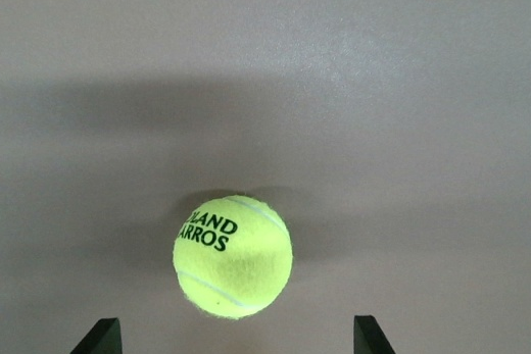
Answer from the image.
Operator here: in the gripper camera, should I jog up or down to aim at the tennis ball at <233, 255>? -> up
What's the forward offset of the tennis ball at <233, 255> from the fingertips along the tool axis in m? Roughly is fine. Digits only. -> 0.04
